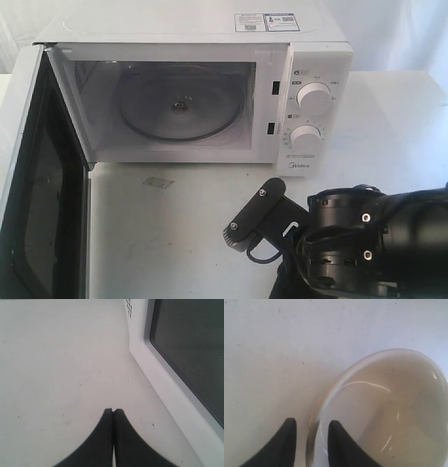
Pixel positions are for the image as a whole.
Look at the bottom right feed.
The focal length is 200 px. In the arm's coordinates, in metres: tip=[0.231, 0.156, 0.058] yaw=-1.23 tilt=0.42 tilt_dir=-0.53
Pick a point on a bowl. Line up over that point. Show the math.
Bowl: pixel (390, 422)
Where the gripper would land: (292, 420)
Error right in the image: about 0.085 m
Error up in the image: about -0.003 m
Image right, in the arm's axes = (cos(yaw), sin(yaw)) = (cos(-1.23), sin(-1.23)) = (0.334, -0.942)
Image up, in the arm's axes = (-sin(yaw), cos(yaw)) = (0.942, 0.334)
Move = error right * image right + error up * image up = 0.085 * (0.334, -0.942) + (-0.003) * (0.942, 0.334) = (0.026, -0.081) m
Target = tip + move = (0.231, 0.156) + (0.026, -0.081) = (0.257, 0.075) m
Distance to move = sqrt(0.026^2 + (-0.081)^2) = 0.085 m
Lined up already (within 0.02 m)? 0.085 >= 0.02, so no
